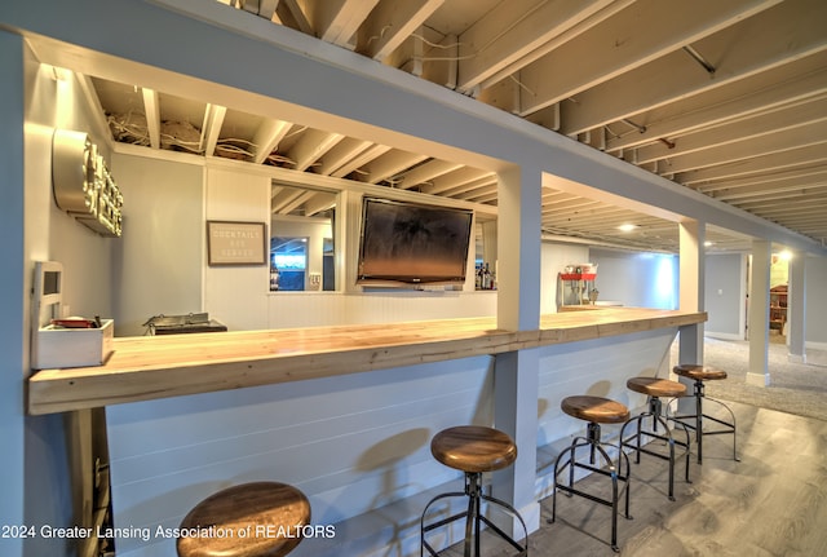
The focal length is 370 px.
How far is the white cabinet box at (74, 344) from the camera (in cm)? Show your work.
Endpoints: (35, 347), (113, 341)
Physical size ≈ 22.1 cm
Size in the image = √((113 - 35)² + (347 - 341)²) = 78 px
Distance = focal length × physical size / size in the image = 370 × 22.1 / 78 = 104.8 cm
